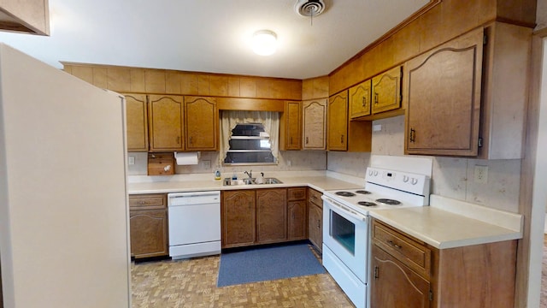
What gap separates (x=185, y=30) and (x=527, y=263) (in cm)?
288

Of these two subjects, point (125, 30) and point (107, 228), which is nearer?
point (107, 228)

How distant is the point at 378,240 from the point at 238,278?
1.50 metres

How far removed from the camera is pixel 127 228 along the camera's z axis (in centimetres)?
115

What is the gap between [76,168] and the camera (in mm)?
687

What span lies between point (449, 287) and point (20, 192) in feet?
6.00

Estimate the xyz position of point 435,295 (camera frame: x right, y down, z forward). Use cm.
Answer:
(90, 79, 123)

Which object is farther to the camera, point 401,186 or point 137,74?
point 137,74

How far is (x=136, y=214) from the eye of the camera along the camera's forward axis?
2598mm

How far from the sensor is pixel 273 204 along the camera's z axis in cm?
298

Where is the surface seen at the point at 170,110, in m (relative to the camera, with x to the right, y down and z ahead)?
(-1.35, -0.56, 2.89)

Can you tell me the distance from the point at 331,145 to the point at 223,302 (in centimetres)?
214

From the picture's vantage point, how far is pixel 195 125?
2.99 meters

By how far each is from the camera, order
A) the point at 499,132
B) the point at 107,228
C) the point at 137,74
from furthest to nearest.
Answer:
the point at 137,74
the point at 499,132
the point at 107,228

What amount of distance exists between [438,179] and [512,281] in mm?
762

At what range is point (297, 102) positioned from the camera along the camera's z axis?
10.8 feet

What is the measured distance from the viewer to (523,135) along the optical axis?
129 centimetres

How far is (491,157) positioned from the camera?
49.0 inches

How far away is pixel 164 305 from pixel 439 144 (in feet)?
8.36

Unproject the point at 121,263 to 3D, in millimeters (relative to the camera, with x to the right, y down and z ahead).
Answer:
(-724, 520, 1055)

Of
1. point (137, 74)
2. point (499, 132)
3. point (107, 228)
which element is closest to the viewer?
point (107, 228)

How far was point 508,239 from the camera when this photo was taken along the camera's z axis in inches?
51.8

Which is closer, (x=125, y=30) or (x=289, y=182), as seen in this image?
(x=125, y=30)
